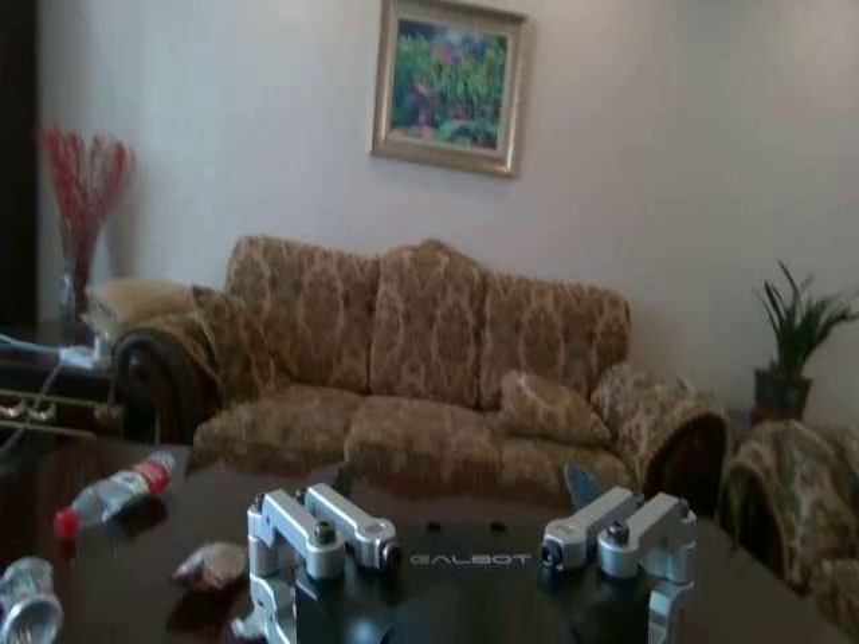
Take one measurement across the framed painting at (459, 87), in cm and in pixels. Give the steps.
True size ≈ 79.3 cm
Edge pixels: (378, 81), (524, 92)
Size in the image = √((524 - 378)² + (92 - 81)²) = 146 px
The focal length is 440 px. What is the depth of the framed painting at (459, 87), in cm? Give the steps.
Distance = focal length · true size / size in the image = 440 · 79.3 / 146 = 239.0 cm
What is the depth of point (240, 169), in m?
2.372
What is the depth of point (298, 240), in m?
2.412
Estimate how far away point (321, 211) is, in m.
2.404
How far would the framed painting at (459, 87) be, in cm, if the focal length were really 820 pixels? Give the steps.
Distance = focal length · true size / size in the image = 820 · 79.3 / 146 = 445.4 cm
